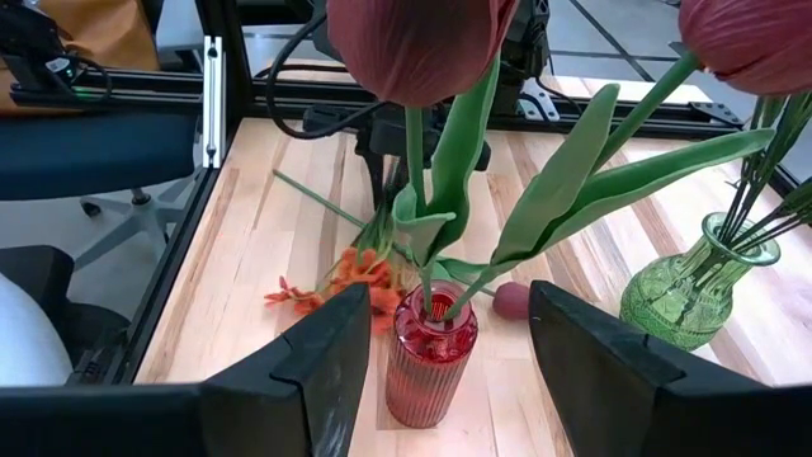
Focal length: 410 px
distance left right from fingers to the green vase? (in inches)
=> Right by 7.7 inches
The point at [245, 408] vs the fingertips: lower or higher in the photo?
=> Lower
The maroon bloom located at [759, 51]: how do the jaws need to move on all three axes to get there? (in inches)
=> Right by 2.1 inches, up by 2.4 inches and back by 0.5 inches
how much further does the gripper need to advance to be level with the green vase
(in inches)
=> 7.3 inches
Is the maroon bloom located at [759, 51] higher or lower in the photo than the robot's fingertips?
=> Higher
